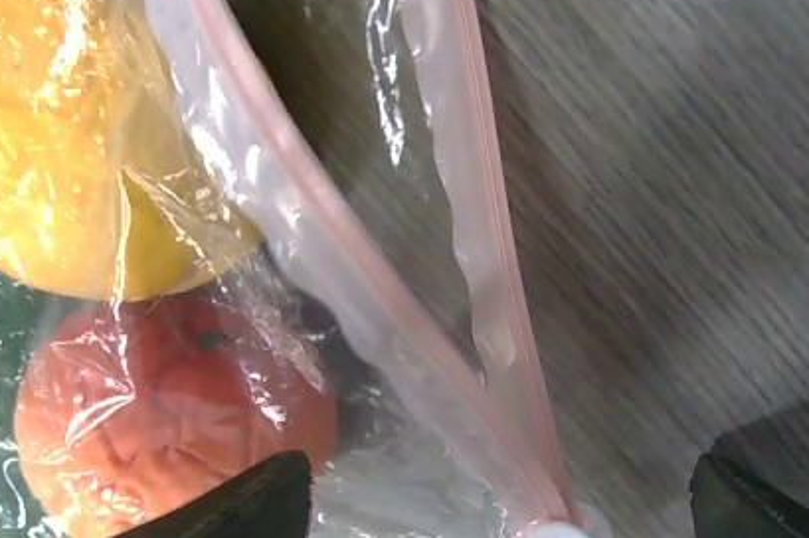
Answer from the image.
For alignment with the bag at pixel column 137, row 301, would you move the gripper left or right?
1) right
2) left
2
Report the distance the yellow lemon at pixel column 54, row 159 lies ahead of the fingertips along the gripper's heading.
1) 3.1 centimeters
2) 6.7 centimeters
1
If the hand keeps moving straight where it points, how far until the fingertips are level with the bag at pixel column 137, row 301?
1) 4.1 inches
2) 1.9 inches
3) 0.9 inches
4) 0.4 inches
3
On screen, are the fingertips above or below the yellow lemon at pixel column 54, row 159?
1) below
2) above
1
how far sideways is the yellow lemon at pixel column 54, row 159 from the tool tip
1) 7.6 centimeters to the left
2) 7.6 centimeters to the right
1
